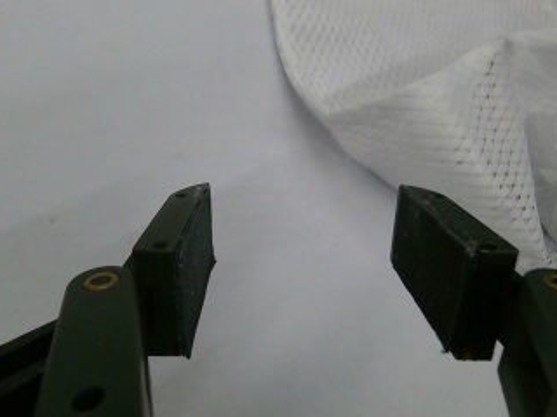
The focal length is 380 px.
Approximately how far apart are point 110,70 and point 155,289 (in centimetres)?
14.0

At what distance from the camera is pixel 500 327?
3.02 inches

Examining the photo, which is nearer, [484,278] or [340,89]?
[484,278]

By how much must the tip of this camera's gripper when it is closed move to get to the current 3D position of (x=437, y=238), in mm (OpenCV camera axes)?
(29, 5, -28)

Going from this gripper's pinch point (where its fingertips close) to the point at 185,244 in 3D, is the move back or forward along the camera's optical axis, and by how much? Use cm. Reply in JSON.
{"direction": "back", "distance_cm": 3.3}

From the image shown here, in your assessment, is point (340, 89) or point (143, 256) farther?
point (340, 89)

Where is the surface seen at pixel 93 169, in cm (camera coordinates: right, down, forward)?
(-7.6, -1.6, 15.2)

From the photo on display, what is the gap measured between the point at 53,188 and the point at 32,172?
10 millimetres

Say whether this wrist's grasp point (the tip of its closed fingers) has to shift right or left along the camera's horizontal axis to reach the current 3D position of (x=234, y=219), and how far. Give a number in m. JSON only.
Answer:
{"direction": "left", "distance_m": 0.026}

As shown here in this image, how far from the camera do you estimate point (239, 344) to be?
0.470 ft

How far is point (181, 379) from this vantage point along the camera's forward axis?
0.434 ft

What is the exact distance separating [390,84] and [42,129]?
0.637 feet

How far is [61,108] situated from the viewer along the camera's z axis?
6.23 inches

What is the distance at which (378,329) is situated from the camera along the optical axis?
0.165 metres

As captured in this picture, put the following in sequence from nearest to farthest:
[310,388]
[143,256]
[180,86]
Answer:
[143,256] → [310,388] → [180,86]

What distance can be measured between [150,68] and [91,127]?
0.147 ft

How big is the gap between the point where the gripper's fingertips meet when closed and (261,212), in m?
0.060

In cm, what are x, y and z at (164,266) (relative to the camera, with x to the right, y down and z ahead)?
(-2.2, 1.1, 7.3)

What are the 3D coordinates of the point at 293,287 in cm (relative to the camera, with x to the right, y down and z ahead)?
(0.6, 3.3, 16.0)

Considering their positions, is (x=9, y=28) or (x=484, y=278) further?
(x=9, y=28)

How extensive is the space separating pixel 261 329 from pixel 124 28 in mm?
161

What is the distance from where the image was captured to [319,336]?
155 mm

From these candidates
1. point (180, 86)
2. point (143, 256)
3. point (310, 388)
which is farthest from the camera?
point (180, 86)

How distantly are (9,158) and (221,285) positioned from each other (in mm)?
96

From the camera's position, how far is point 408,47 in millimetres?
265

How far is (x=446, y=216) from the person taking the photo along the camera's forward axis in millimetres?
85

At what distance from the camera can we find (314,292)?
0.531 ft
